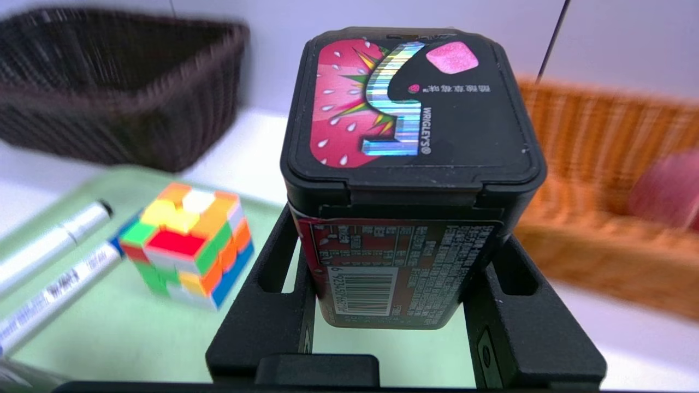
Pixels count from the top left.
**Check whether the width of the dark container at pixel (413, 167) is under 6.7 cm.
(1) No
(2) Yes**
2

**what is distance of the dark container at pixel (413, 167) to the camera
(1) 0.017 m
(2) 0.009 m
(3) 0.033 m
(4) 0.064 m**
4

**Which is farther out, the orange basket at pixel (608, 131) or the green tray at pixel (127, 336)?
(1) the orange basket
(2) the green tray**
1

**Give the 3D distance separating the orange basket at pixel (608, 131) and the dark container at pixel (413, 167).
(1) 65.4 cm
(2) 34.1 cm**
2

